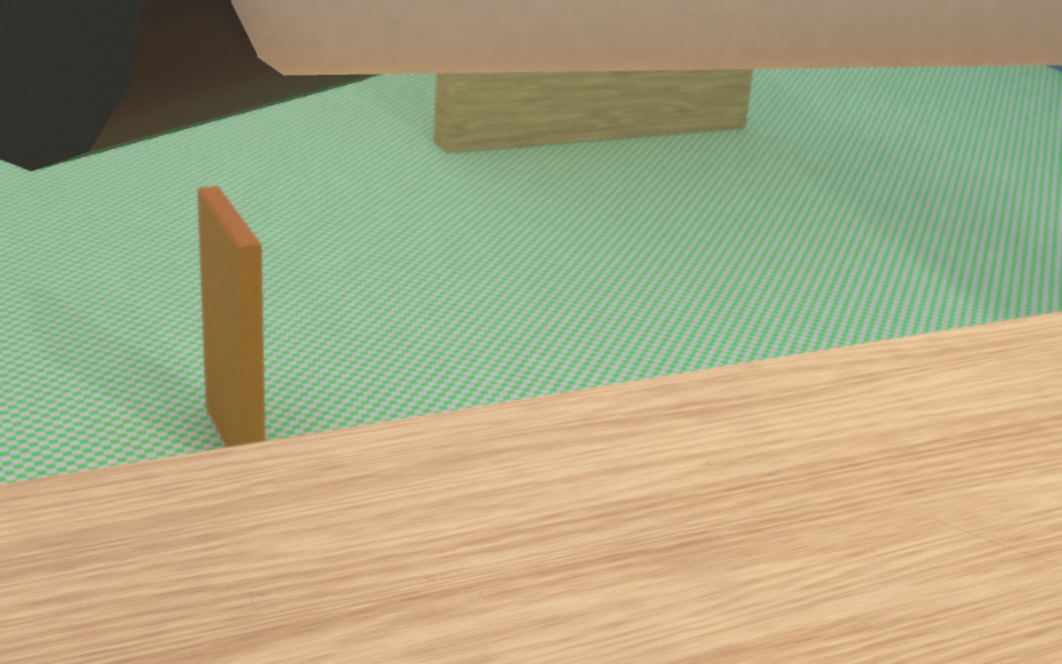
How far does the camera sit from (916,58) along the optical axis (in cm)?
21.6

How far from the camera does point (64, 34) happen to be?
25.1cm

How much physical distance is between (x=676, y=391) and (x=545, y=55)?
1.248ft

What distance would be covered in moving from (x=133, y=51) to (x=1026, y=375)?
0.505 m

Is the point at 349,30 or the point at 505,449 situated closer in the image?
the point at 349,30

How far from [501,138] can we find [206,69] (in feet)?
10.180

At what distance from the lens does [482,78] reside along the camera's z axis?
3249 millimetres

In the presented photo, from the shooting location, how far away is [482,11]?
233mm

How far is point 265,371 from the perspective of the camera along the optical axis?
7.389 ft

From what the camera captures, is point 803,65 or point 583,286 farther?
point 583,286

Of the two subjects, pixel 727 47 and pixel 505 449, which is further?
pixel 505 449

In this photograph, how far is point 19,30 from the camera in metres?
0.258

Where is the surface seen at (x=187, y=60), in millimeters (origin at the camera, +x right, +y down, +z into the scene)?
(-61, -49, 253)

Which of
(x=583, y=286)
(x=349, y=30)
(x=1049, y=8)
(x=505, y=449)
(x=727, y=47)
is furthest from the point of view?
(x=583, y=286)

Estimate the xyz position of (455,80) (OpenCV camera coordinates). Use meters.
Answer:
(-0.173, -0.573, 3.221)

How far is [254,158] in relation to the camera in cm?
317.7

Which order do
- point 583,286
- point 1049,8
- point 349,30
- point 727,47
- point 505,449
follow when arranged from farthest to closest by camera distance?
point 583,286 → point 505,449 → point 349,30 → point 727,47 → point 1049,8

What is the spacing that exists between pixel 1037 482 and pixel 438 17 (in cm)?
40.2

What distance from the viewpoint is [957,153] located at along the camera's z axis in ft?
11.647

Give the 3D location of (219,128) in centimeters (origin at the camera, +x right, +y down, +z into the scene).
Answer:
(-73.8, -48.2, 335.4)

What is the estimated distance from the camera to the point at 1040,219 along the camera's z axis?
3.145 meters

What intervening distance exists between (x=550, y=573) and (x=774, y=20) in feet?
0.984
